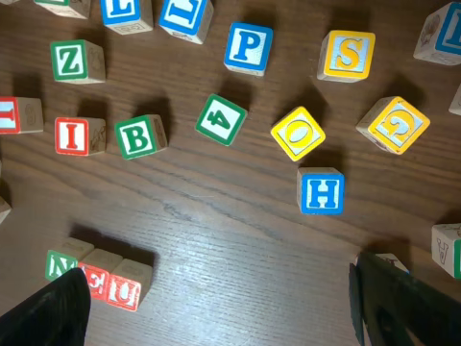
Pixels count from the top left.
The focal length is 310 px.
What move in the gripper's own frame would carry the fingertips to the yellow cube at pixel [394, 124]?
A) 13 cm to the left; 1 cm up; 14 cm forward B) 13 cm to the right; 1 cm up; 14 cm forward
B
Would a 6.2 cm advance of the TCP along its approach vector fall short of the block at pixel [458, 30]?
A) No B) Yes
B
Give the vertical distance between the gripper's pointing direction and the block at pixel [458, 30] in the hand-mounted camera view.
A) 7 cm up B) 7 cm down
A
Could you tell me how far to the left or right the block at pixel [458, 30] is from the fingers?
A) 16 cm to the left B) 16 cm to the right
B
